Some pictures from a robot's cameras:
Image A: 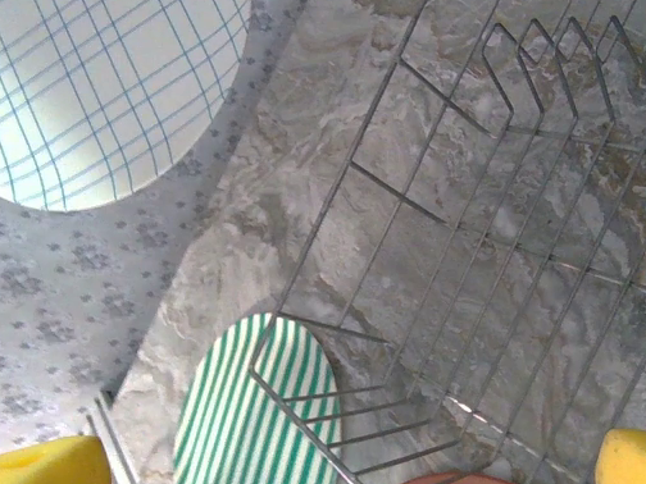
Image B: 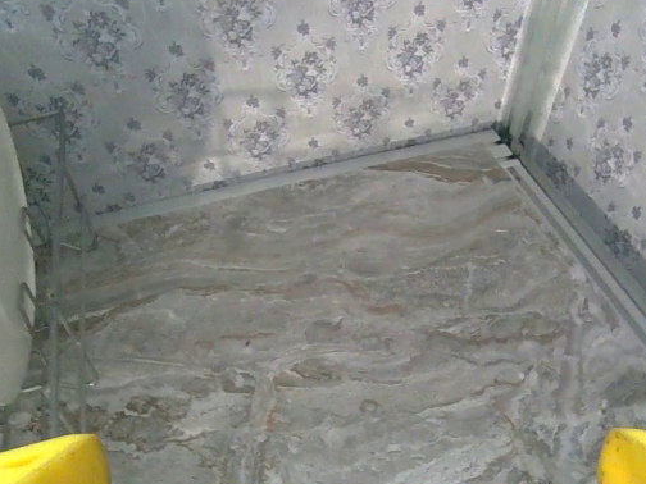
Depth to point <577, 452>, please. 34.1 centimeters
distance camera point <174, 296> 45.4 centimeters
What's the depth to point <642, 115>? 44.8 centimeters
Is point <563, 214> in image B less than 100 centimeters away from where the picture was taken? yep
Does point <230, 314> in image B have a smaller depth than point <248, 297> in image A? yep
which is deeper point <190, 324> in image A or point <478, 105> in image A point <190, 324> in image A
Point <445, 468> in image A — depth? 33.9 centimeters
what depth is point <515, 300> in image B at 43.1 centimeters
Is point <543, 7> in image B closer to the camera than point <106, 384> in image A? yep
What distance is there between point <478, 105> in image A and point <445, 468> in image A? 29.4 centimeters
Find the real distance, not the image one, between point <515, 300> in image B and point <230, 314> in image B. 25.0 centimeters
